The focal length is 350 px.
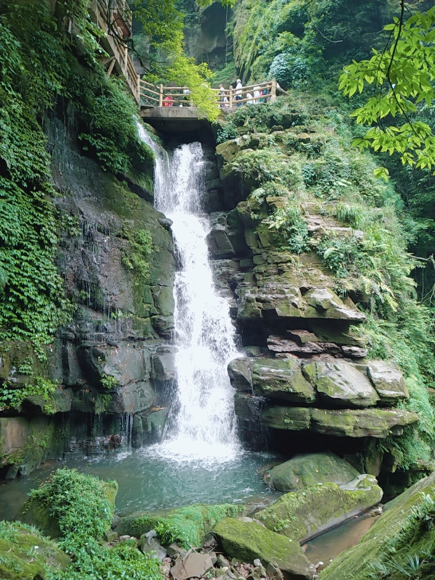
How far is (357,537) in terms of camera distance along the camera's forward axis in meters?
5.09

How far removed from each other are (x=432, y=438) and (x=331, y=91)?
16313mm

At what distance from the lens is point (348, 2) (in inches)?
712

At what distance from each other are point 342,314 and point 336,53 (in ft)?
54.6

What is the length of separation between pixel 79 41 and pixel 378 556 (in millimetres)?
13817

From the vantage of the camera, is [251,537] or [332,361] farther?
[332,361]

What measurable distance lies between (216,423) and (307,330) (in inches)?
141

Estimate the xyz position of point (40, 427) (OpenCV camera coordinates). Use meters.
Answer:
(-3.99, 3.10, 7.82)

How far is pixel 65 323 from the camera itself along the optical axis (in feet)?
28.6

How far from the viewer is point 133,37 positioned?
2397cm

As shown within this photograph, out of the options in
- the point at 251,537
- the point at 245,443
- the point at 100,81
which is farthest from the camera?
the point at 100,81

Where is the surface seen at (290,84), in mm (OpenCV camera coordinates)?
(3855, -10822, 18234)

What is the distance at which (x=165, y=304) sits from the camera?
1123cm

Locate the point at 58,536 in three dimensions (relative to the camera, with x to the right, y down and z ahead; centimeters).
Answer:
(-183, 283, 397)

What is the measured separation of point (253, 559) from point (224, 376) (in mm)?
6339

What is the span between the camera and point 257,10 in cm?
2136

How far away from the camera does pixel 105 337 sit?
9328 mm

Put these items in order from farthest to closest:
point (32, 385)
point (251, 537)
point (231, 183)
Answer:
point (231, 183), point (32, 385), point (251, 537)

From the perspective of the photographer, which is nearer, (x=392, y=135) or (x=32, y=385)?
(x=392, y=135)

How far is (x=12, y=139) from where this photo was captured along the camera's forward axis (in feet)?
26.9

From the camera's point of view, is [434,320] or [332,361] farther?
[434,320]

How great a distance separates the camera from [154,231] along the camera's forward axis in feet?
38.7

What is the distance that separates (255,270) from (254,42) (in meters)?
16.9
